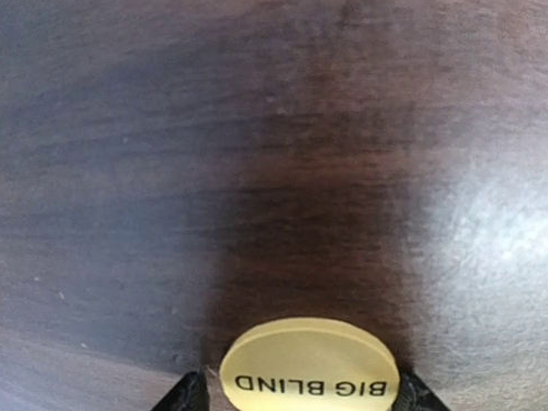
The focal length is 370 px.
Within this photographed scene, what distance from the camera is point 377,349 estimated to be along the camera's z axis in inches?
3.24

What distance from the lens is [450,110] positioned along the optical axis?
0.196 ft

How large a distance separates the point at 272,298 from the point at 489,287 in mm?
50

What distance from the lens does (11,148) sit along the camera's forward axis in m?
0.077

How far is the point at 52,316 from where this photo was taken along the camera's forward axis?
10.1 cm

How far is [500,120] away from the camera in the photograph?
0.192 feet

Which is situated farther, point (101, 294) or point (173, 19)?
point (101, 294)

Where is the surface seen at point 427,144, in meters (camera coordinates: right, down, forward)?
(0.028, -0.011, 0.063)

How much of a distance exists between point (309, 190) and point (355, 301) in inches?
1.12

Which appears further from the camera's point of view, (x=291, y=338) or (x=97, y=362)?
(x=97, y=362)

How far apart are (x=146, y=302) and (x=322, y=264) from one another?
0.047 meters

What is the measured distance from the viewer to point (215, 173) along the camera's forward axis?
7.2 centimetres

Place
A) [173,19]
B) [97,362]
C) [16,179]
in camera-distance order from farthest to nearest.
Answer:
1. [97,362]
2. [16,179]
3. [173,19]

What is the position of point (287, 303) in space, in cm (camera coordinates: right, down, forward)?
(0.3, 2.2, 8.3)

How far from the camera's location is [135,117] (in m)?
0.069

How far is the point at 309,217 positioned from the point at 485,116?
3.9cm

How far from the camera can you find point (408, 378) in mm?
85

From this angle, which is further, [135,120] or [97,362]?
[97,362]

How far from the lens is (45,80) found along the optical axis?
0.068m

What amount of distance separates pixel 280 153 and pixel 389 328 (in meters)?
0.049

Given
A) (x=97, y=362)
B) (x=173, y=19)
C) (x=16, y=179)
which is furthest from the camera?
(x=97, y=362)

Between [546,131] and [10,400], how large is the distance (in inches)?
9.33

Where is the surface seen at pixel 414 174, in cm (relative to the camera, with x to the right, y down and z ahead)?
(2.6, -0.6, 6.6)
